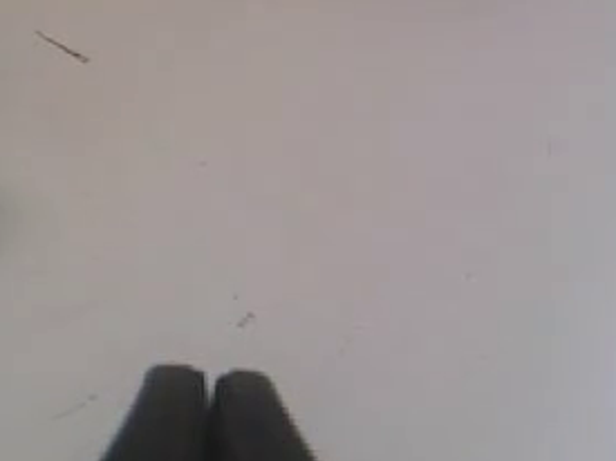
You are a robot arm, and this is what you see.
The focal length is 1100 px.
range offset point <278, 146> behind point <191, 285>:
6.9 centimeters
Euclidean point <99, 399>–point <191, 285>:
6.0 centimeters
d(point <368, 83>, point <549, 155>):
8.8 centimeters
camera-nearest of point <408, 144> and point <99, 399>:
Point <99, 399>
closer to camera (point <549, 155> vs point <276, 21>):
Point <549, 155>
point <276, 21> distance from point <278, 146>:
10.8 centimeters
